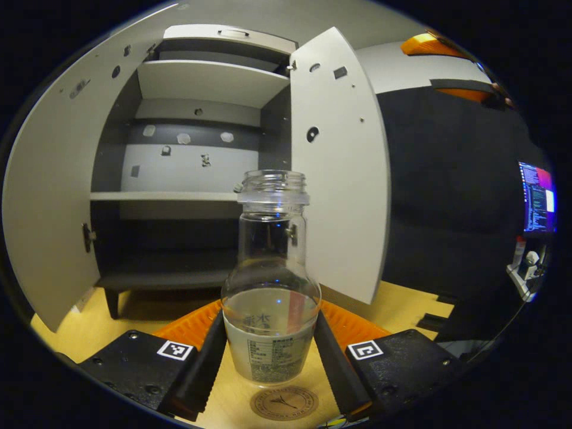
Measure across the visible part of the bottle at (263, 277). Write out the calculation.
Actual size ≈ 4.8 cm
Edges: (227, 277), (310, 277)
Size in pixels = 310 − 227 = 83 px
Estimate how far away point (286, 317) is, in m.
0.091
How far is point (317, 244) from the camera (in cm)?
35.8
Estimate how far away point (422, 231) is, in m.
0.949
